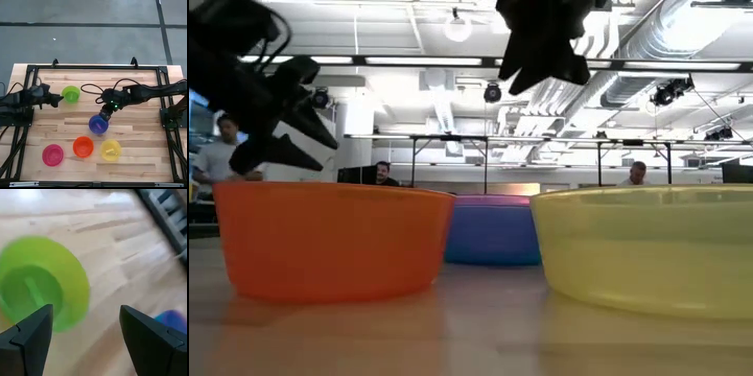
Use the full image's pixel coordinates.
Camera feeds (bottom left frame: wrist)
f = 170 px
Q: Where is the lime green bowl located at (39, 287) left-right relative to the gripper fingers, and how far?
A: Left by 2.4 inches
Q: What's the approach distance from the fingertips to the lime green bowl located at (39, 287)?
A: Roughly 4.8 inches
